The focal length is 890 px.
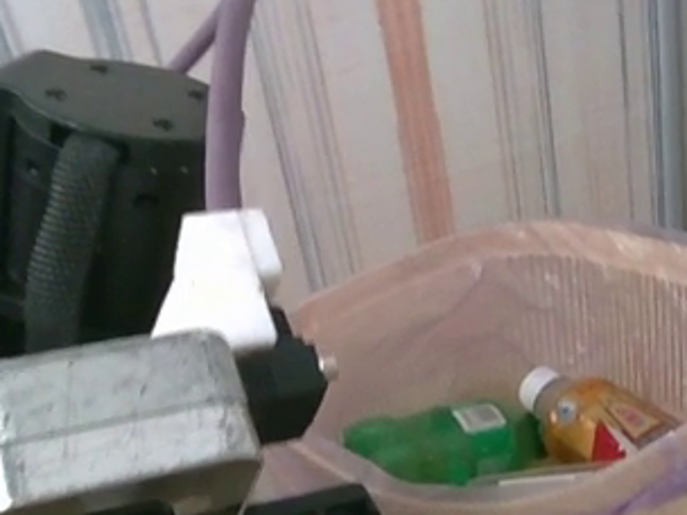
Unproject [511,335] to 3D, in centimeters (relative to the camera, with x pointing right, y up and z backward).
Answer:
(11.0, -5.2, -59.1)

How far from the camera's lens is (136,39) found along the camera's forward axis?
2.188 feet

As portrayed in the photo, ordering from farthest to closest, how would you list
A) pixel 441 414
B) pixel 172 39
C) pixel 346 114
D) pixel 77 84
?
pixel 346 114 > pixel 172 39 > pixel 441 414 > pixel 77 84

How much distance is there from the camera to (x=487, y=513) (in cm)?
32.7

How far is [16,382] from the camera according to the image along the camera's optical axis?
0.128 m

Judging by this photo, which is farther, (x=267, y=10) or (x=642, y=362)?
(x=267, y=10)

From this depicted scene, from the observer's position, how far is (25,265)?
22.0 centimetres

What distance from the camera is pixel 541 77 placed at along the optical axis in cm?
78.1

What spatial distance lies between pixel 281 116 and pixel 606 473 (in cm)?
45.7

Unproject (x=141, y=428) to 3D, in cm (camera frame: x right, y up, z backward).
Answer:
(-3.0, -2.5, -12.8)

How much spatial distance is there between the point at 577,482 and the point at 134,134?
21.5 centimetres

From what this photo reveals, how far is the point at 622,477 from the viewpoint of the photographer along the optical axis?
0.334 meters

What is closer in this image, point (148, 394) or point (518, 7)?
point (148, 394)

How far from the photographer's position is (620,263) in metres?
0.526

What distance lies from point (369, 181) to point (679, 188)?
29.3 centimetres

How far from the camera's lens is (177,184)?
206 millimetres

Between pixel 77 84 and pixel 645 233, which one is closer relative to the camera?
pixel 77 84

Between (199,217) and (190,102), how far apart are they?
0.152 ft

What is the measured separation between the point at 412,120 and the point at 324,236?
12.0 centimetres

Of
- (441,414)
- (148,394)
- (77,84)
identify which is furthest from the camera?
(441,414)

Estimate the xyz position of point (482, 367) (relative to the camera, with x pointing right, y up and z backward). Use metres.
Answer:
(0.092, -0.073, -0.595)

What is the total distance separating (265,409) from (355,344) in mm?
409

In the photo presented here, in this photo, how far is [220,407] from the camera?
0.132 metres
